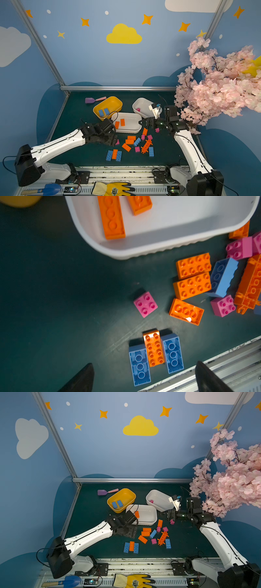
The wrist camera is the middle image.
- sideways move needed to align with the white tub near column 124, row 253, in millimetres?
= 21 left
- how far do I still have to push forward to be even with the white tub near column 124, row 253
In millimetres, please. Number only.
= 74
